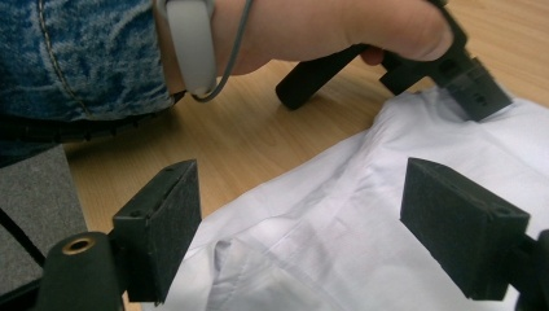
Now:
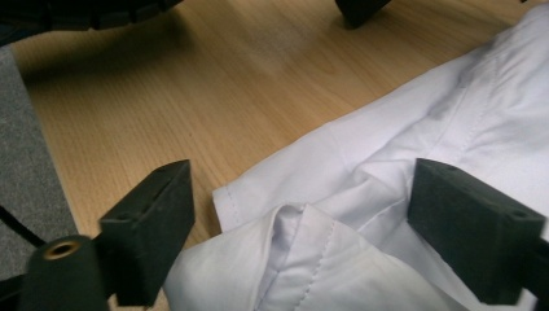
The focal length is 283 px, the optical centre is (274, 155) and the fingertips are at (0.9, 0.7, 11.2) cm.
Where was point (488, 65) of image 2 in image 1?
[368, 136]
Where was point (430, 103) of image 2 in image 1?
[337, 165]
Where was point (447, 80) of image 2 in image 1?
[350, 148]
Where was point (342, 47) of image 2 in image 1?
[283, 125]
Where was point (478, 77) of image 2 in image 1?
[363, 144]
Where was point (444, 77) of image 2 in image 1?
[350, 145]
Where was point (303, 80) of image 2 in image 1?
[252, 151]
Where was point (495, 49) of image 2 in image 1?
[373, 125]
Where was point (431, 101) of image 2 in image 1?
[338, 164]
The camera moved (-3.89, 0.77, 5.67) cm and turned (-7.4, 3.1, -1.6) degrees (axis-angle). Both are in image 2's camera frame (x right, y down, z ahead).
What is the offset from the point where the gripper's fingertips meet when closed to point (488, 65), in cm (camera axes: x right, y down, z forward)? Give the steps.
Same point in image 1: (368, 136)
Lens distortion: small
With the camera's turn undone = (368, 136) rotated by (7.4, -3.1, 1.6) degrees = (354, 102)
Shift in x = 354 - 488 = -134 px
Pixels from centre = 354 - 274 = 80 px
Depth = (focal length * move right - pixels from centre * move ahead) / shift = (283 * (-3.89) - 80 * 5.67) / (-134) = (-1100.87 - 453.6) / (-134) = -1554.47 / (-134) = 11.6 cm
Right of the camera = (x - centre x) * depth / focal length = (488 - 274) * 11.6 / 283 = 8.8 cm
Down from the camera = (y - centre y) * depth / focal length = (65 - 155) * 11.6 / 283 = -3.7 cm
Offset = (right, down, depth) - fingertips = (8.8, -3.7, 11.6) - (0.9, 0.7, 11.2) = (7.9, -4.4, 0.4) cm
Between the fingers? no
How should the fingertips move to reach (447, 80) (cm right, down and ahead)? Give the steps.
Same point in image 1: (350, 148)
Lens distortion: small
With the camera's turn undone = (350, 148) rotated by (7.4, -3.1, 1.6) degrees = (335, 113)
Shift in x = 335 - 447 = -112 px
Pixels from centre = 335 - 274 = 61 px
Depth = (focal length * move right - pixels from centre * move ahead) / shift = (283 * (-3.89) - 61 * 5.67) / (-112) = (-1100.87 - 345.87) / (-112) = -1446.74 / (-112) = 12.9 cm
Right of the camera = (x - centre x) * depth / focal length = (447 - 274) * 12.9 / 283 = 7.9 cm
Down from the camera = (y - centre y) * depth / focal length = (80 - 155) * 12.9 / 283 = -3.4 cm
Offset = (right, down, depth) - fingertips = (7.9, -3.4, 12.9) - (0.9, 0.7, 11.2) = (7.0, -4.1, 1.7) cm
Between the fingers? no
